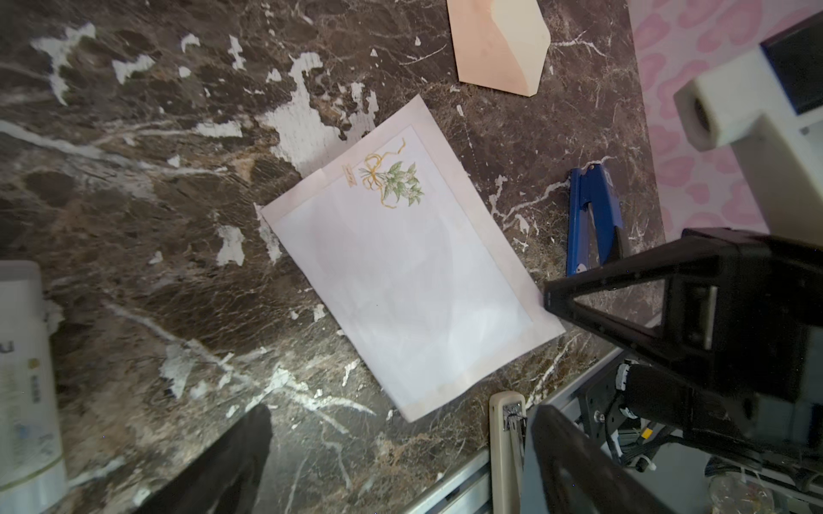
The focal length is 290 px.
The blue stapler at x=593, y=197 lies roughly 37 cm from the fingertips.
